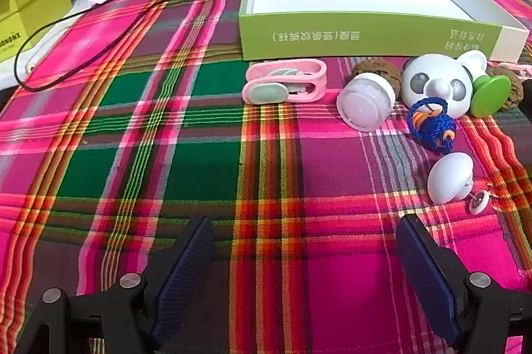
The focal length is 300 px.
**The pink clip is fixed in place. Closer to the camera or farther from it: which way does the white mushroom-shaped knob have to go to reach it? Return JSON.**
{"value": "farther"}

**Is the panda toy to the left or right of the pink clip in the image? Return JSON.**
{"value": "right"}

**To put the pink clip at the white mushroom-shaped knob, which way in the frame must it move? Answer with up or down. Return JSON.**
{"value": "down"}

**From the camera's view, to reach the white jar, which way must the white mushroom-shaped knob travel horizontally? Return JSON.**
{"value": "left"}

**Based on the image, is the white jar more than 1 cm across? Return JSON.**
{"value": true}

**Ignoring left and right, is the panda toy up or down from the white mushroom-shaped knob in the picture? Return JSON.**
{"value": "up"}

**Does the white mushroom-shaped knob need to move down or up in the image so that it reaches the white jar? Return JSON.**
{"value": "up"}

